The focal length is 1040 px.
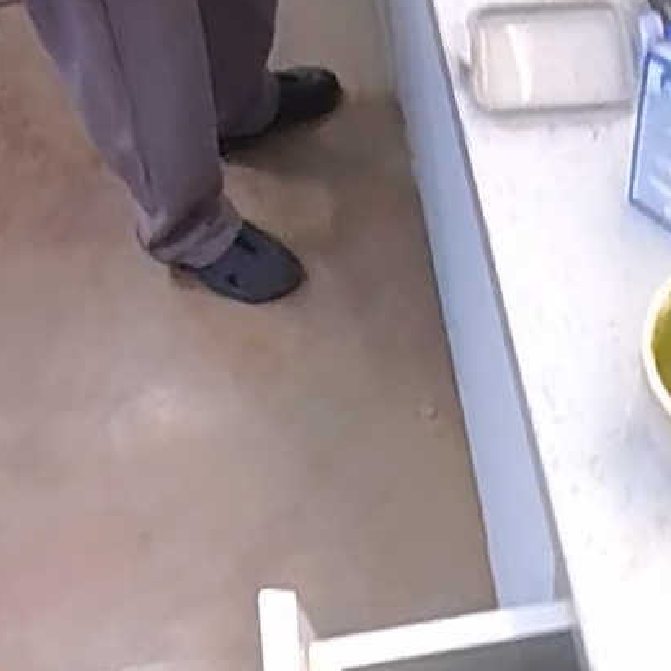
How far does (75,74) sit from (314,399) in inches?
19.86

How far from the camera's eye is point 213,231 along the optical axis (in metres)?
1.578

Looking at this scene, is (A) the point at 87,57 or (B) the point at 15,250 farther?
(B) the point at 15,250

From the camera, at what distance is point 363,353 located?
5.026 feet

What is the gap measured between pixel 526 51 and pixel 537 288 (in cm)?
17.8

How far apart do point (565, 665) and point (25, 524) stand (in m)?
1.020

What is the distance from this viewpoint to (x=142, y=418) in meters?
1.496

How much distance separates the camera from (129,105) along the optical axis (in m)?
1.401

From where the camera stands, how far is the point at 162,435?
1.481 metres

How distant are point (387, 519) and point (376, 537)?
0.029 metres

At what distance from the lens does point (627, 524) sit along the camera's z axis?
1.579 feet

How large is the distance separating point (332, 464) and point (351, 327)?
0.753 feet

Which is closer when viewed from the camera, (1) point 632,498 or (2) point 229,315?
(1) point 632,498

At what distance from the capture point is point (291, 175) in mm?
1754

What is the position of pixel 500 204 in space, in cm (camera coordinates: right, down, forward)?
(9.6, -7.4, 60.7)

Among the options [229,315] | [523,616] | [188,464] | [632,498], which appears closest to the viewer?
[632,498]

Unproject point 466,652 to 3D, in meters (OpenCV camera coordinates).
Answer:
(0.072, 0.176, 0.554)

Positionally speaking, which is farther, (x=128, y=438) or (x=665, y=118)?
(x=128, y=438)

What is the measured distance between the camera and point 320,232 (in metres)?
1.680

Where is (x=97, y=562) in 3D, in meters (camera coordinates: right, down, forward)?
(-0.312, 0.304, 1.397)

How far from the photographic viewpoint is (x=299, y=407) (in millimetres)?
1498

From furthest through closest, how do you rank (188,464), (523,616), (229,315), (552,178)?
(229,315) > (188,464) > (552,178) > (523,616)

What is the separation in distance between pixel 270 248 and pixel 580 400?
107.4cm
